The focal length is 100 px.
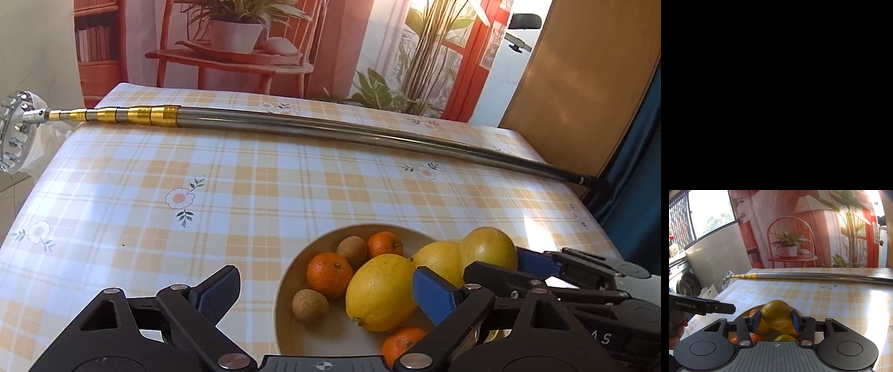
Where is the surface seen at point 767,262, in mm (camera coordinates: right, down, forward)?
(-90, -255, 1014)

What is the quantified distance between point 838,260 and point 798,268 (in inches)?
14.36

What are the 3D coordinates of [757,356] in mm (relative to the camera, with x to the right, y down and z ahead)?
(-10, 37, 46)

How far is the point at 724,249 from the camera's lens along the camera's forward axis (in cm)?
121.0

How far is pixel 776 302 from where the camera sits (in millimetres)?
138

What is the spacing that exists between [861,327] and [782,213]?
837 millimetres

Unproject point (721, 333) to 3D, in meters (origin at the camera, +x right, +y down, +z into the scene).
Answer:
(-0.039, 0.033, 0.062)

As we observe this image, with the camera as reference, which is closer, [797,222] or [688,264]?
[797,222]

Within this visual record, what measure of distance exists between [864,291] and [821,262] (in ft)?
1.764

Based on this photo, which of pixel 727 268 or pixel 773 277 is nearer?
pixel 773 277

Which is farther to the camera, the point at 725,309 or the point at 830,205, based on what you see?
the point at 830,205

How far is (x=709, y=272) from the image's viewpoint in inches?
50.45

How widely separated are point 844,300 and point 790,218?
69.3cm

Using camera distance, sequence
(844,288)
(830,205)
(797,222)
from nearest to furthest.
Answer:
(844,288) < (830,205) < (797,222)

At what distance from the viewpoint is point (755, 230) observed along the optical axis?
0.862 m

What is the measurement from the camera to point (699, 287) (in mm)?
1225

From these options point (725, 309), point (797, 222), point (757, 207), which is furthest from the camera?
point (757, 207)

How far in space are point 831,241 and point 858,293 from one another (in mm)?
508

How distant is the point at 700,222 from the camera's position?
3.474ft

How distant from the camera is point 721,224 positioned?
3.908ft

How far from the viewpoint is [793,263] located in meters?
0.877

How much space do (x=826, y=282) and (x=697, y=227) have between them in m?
1.828

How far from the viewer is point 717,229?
3.773 ft
